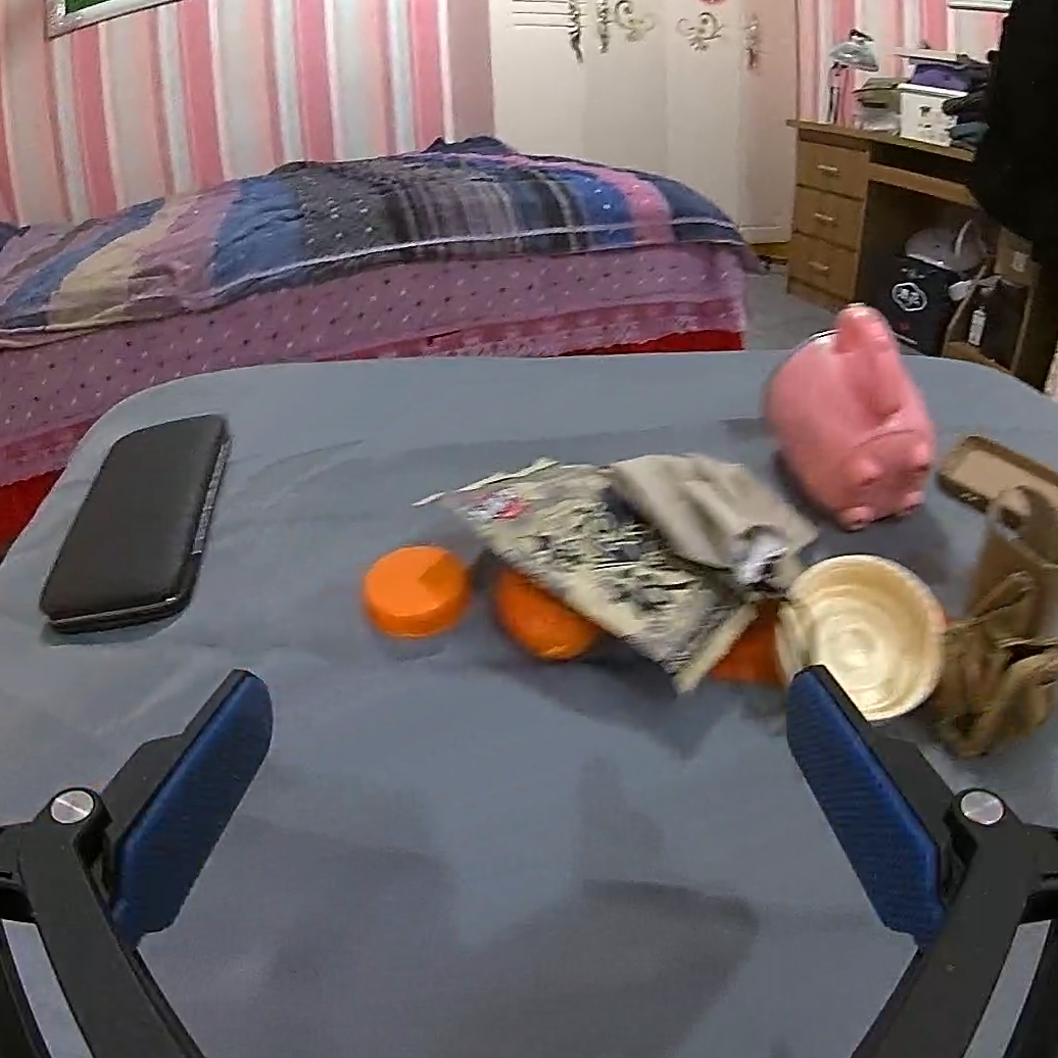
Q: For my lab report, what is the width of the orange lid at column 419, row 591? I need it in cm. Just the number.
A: 4.1
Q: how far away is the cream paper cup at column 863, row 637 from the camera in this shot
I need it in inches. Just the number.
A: 7.7
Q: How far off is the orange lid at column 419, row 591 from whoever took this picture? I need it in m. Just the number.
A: 0.232
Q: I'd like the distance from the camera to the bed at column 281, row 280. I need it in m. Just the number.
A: 0.932
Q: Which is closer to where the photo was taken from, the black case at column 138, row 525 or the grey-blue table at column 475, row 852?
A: grey-blue table
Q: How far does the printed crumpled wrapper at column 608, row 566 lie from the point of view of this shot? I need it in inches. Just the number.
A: 8.6
